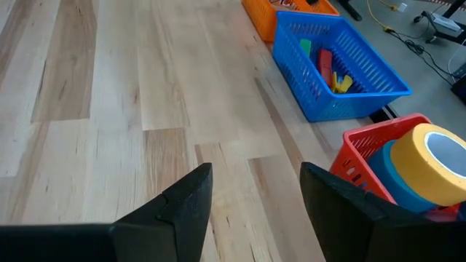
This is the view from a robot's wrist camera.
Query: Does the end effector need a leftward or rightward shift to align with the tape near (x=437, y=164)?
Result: right
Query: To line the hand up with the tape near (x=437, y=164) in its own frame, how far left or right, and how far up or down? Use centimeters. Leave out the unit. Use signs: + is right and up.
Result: (13.1, -2.5)
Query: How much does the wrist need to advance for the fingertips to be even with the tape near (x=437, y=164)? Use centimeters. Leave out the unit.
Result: 5.2
